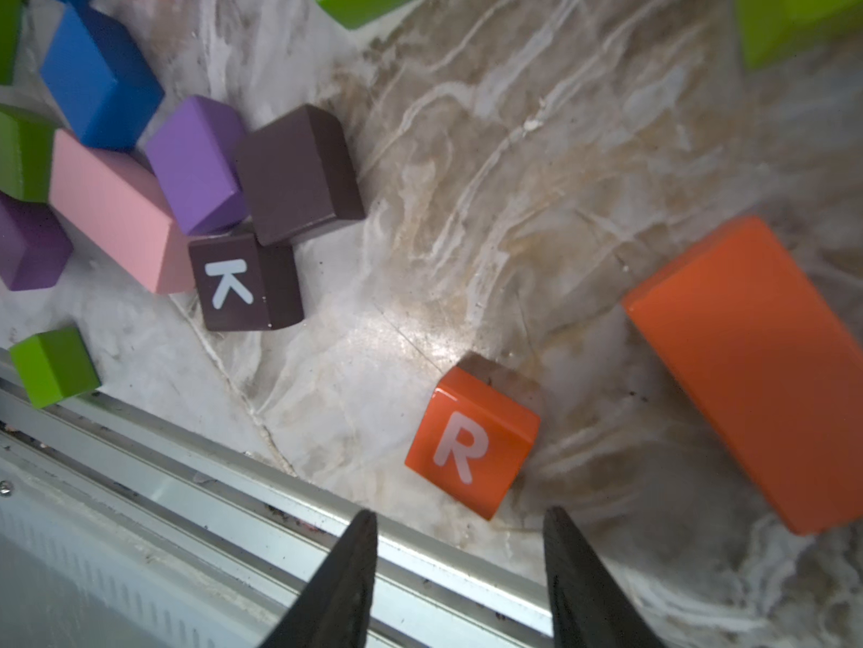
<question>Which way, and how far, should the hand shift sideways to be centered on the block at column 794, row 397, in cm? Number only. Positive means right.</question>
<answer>6.7</answer>
